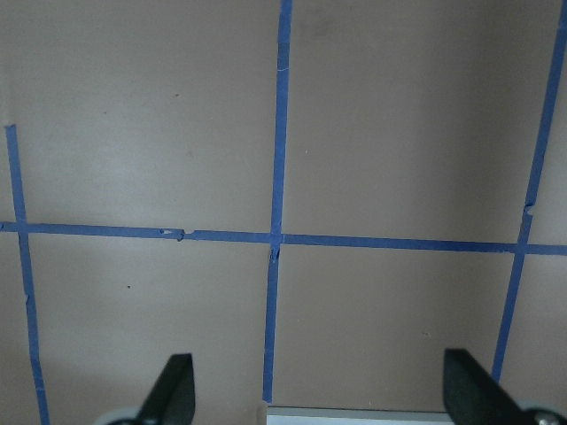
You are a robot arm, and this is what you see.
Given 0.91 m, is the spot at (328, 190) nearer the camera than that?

Yes

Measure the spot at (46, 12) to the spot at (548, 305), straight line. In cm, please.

54.5 cm

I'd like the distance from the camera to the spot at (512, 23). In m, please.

0.347 m

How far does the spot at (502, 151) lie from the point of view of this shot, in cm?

37.6 cm

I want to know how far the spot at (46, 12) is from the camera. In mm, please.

350 mm

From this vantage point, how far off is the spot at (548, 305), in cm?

41.6 cm

